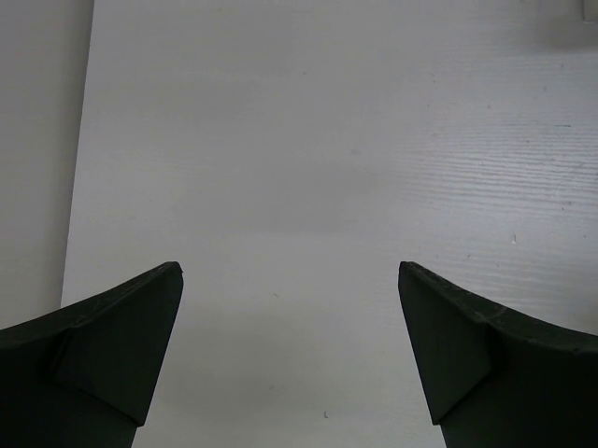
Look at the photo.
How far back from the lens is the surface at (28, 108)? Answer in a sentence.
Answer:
I'd say 0.325 metres.
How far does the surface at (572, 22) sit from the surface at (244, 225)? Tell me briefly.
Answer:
About 0.285 metres apart.
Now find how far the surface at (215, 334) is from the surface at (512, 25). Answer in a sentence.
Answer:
They're about 0.330 metres apart.
